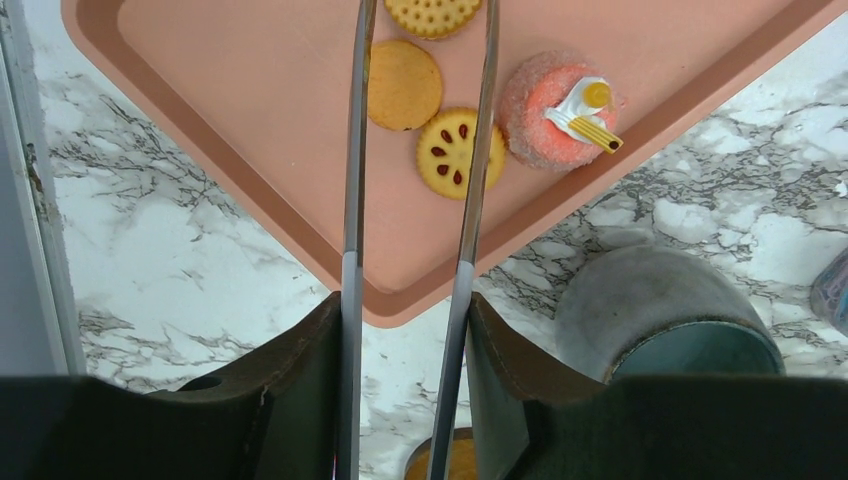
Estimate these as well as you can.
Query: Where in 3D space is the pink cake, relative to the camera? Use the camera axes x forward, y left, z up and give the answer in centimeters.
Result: (18.6, -5.1, 7.2)
